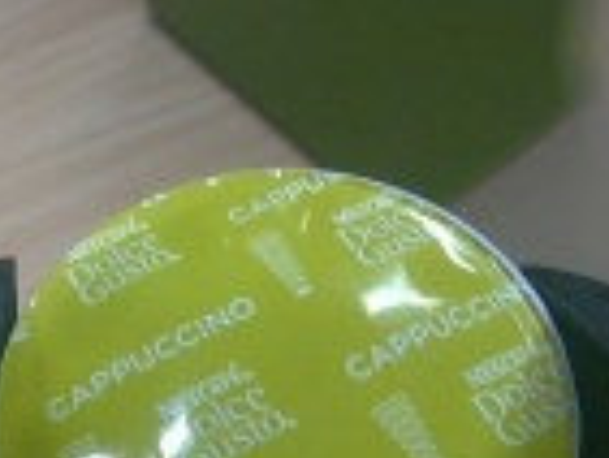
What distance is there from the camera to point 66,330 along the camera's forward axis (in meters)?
0.08

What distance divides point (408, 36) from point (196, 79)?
0.09m

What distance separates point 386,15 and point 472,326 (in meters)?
0.15

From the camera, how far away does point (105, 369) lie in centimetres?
7.7

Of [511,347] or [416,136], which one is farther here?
[416,136]

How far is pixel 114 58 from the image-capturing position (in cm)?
29.6

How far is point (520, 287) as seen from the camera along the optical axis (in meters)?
0.09

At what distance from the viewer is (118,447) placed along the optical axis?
0.07 m

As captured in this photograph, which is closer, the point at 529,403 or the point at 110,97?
the point at 529,403

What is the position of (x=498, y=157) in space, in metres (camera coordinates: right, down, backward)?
(0.042, -0.015, -0.216)

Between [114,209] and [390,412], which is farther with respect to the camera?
[114,209]

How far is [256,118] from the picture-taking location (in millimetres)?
285

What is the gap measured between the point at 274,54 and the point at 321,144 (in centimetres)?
2.8

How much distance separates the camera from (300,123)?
0.27 metres

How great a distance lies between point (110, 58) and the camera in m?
0.30

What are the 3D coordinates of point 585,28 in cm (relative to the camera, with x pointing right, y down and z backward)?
(5.2, -3.8, -19.1)

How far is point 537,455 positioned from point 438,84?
0.496 feet
